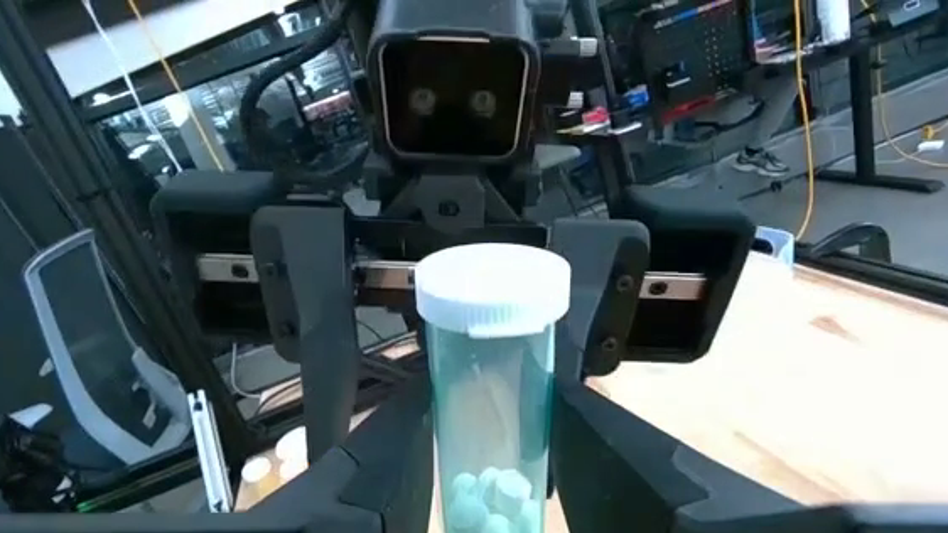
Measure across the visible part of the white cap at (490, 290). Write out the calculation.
Real size ≈ 2.6 cm
Edges: (415, 290), (569, 290)
Size in pixels = 569 − 415 = 154 px
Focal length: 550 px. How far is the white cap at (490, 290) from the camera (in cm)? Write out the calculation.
Depth = focal length × real size ÷ size in pixels = 550 × 2.6 ÷ 154 = 9.3 cm
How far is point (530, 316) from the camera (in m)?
0.088
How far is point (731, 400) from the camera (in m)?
0.485
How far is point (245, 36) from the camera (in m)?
3.238
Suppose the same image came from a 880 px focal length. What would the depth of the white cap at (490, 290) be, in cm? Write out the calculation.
Depth = focal length × real size ÷ size in pixels = 880 × 2.6 ÷ 154 = 14.9 cm
